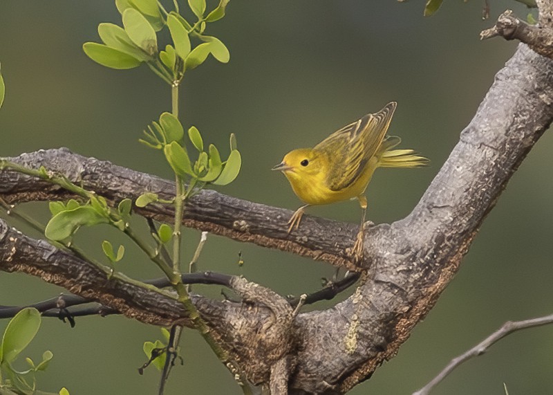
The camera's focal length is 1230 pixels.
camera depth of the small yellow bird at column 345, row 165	0.863 m.
